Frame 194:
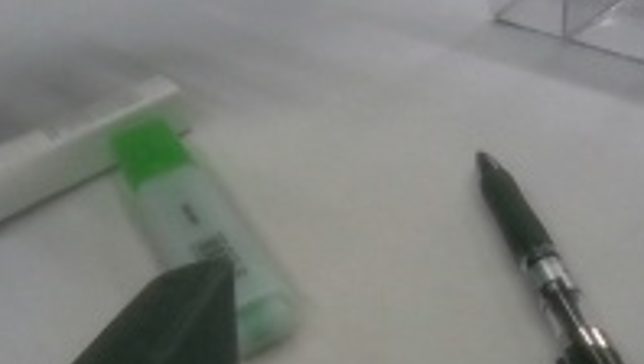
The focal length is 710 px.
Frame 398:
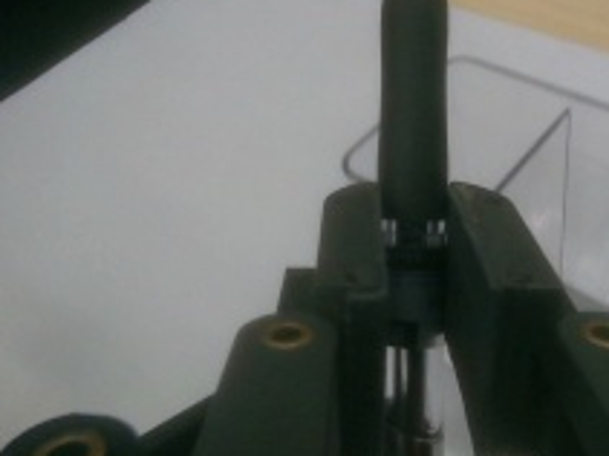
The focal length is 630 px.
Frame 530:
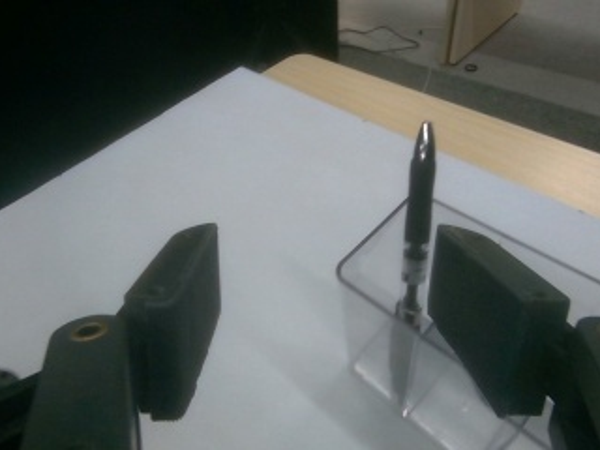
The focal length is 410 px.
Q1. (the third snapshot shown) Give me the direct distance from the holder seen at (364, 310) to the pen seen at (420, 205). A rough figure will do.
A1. Approximately 0.05 m.

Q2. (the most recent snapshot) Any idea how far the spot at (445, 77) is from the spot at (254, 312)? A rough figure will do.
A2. Approximately 1.65 m.

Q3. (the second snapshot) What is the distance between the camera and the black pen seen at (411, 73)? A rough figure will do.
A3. Approximately 0.08 m.

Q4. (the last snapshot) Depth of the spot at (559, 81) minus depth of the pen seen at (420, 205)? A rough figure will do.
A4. Approximately 1.37 m.

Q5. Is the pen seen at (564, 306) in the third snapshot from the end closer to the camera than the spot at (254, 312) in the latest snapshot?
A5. Yes.

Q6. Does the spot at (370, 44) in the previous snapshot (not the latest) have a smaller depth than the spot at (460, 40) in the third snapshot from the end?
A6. No.

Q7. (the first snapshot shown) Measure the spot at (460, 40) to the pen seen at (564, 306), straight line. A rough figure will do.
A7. Approximately 0.17 m.

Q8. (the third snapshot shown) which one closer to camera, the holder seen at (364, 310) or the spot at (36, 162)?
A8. The holder seen at (364, 310).

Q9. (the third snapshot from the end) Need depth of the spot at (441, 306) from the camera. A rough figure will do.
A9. Approximately 0.20 m.

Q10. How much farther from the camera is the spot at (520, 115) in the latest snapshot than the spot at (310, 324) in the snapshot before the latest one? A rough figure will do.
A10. 1.39 m.

